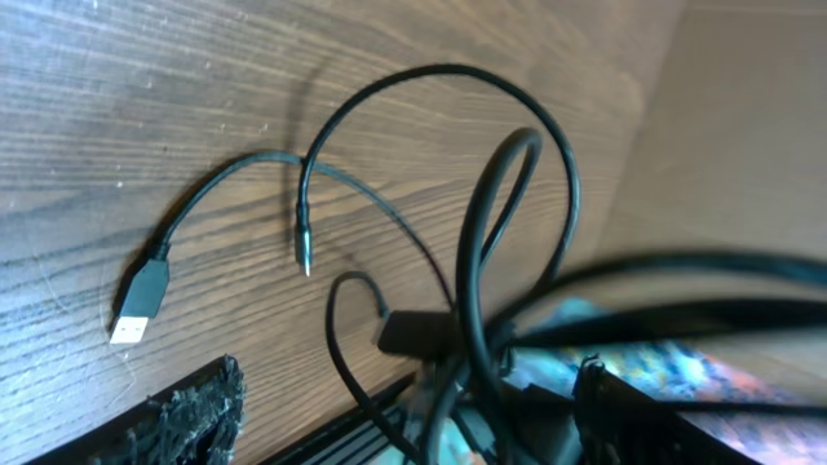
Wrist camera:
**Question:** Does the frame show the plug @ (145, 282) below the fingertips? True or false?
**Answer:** False

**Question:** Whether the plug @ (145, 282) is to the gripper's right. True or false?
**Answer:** False

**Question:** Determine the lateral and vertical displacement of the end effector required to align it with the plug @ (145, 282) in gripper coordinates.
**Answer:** Left by 120 mm, then down by 30 mm

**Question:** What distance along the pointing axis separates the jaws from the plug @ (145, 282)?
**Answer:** About 87 mm

